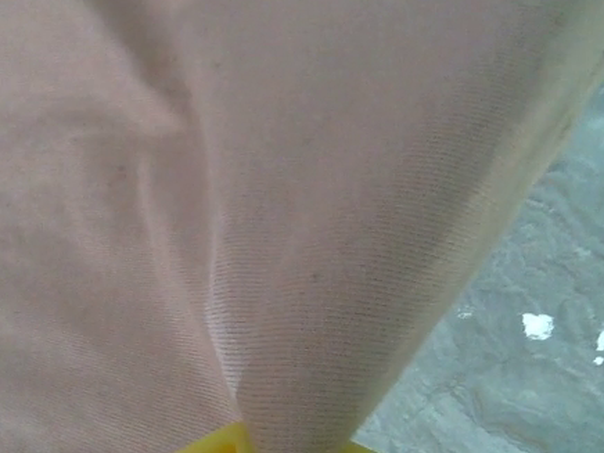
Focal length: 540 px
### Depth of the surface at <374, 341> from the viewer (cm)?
about 8.3 centimetres

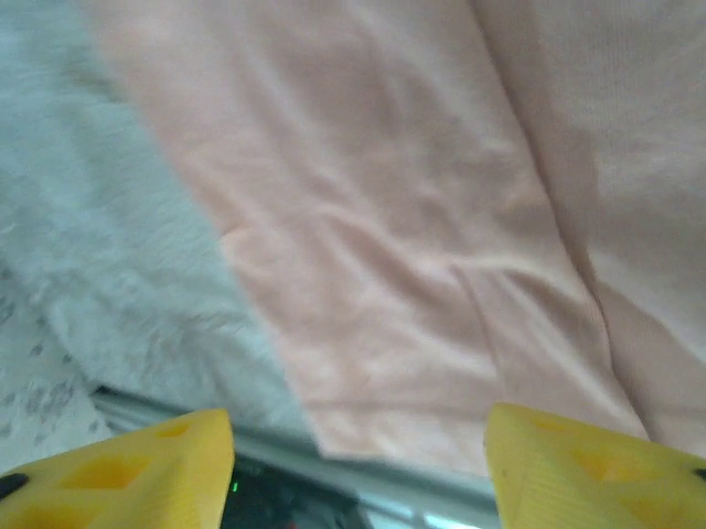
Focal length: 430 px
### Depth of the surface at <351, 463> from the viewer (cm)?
about 24.3 centimetres

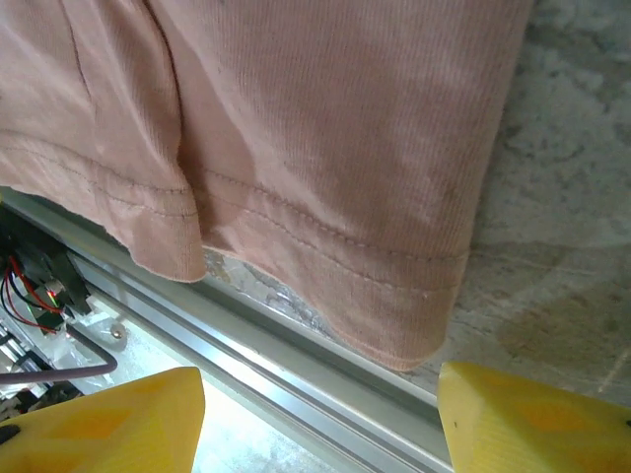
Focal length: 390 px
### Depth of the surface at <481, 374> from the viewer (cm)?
about 8.2 centimetres

